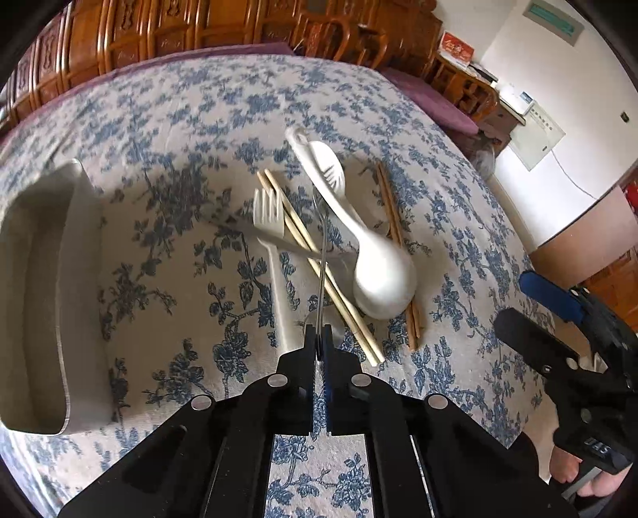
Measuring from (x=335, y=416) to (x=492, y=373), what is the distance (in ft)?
0.711

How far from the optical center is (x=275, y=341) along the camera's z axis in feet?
0.517

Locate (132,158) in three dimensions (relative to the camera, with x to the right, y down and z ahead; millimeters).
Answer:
(-203, -123, 190)

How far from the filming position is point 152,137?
209mm

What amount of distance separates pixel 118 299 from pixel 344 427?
0.174 metres

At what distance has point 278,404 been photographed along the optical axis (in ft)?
0.240

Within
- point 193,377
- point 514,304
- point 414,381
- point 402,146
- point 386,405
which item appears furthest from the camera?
point 402,146

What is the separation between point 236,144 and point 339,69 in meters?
0.406

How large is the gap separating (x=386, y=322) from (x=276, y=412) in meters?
0.132

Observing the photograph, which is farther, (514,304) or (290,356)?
(514,304)

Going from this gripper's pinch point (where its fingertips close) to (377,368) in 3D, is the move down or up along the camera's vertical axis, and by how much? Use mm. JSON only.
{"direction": "down", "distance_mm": 36}

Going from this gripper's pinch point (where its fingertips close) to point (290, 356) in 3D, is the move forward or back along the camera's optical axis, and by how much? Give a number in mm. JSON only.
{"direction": "back", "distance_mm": 34}

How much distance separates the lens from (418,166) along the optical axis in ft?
0.973

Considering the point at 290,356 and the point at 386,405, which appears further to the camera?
the point at 290,356

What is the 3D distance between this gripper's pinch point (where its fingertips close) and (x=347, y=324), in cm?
4.9

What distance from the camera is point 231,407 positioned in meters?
0.070

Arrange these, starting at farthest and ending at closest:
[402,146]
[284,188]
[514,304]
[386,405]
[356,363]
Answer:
[402,146]
[514,304]
[284,188]
[356,363]
[386,405]

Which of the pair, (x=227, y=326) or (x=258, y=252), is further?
(x=258, y=252)

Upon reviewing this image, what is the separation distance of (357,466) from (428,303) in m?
0.147

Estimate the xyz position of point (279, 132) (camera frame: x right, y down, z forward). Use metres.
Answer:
(-0.046, -0.164, 0.254)

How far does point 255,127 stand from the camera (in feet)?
0.817

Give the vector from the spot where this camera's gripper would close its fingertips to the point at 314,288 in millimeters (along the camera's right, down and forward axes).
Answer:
(-3, -22, 51)

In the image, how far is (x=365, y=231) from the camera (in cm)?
18.7

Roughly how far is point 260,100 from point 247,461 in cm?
38.2

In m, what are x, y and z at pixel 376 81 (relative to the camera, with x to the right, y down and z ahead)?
(0.139, -0.457, 0.447)

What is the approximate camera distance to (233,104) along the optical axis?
26.5cm

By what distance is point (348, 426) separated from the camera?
6.7cm
